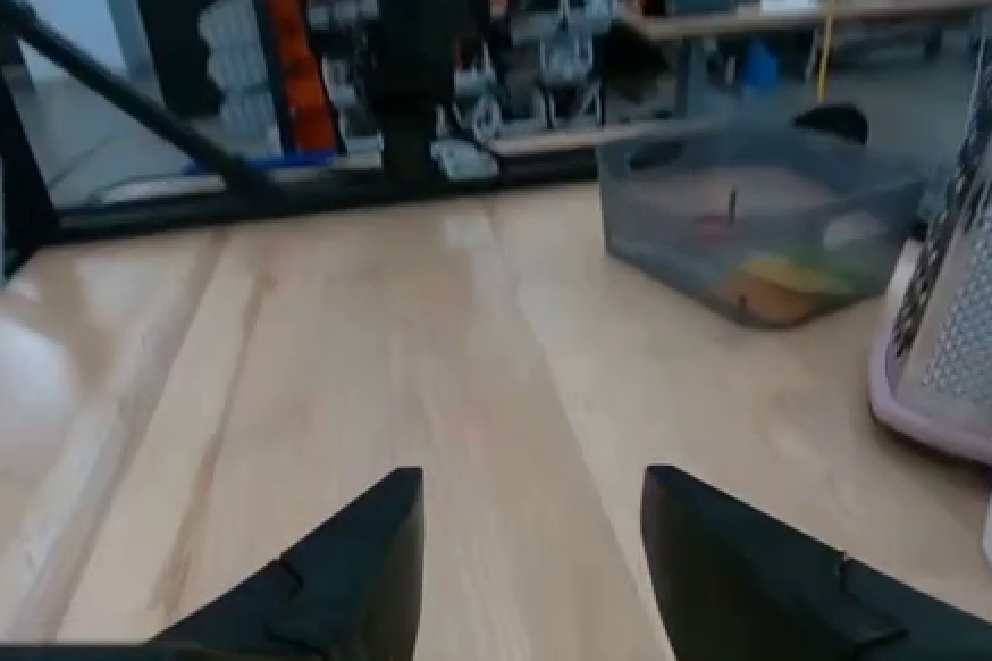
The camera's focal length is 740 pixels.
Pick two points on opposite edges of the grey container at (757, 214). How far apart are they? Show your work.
True size ≈ 20.0 cm
Edge pixels: (604, 228), (909, 228)
Size in pixels = 909 − 604 = 305 px
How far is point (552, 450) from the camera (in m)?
0.374
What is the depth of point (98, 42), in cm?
428.0
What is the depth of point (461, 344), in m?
0.472
